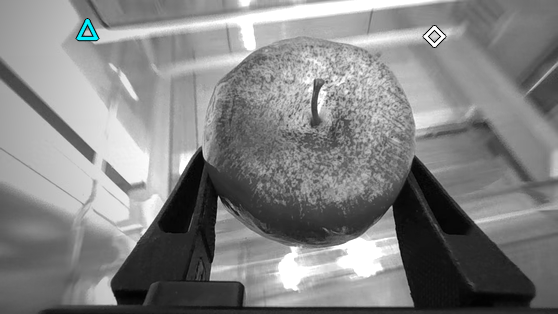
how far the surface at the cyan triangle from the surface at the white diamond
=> Approximately 16.4in
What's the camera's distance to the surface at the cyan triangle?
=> Approximately 9.7in
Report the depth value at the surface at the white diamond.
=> Approximately 15.3in
